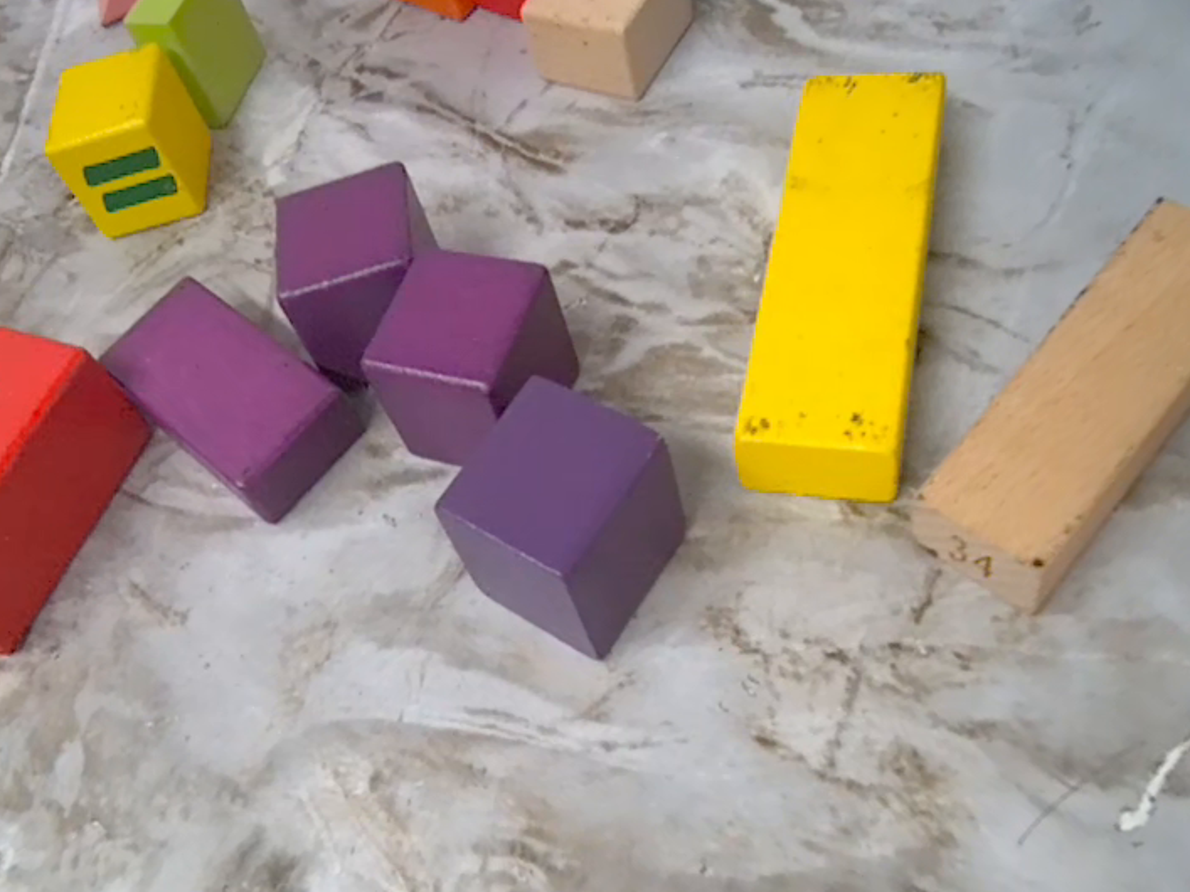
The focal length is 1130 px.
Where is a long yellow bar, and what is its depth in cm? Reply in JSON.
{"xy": [832, 352], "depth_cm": 20.8}
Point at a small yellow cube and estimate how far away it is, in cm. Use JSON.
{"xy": [125, 142], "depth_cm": 27.3}
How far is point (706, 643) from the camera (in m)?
0.203
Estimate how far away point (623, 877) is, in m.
0.188
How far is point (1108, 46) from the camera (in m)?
0.246
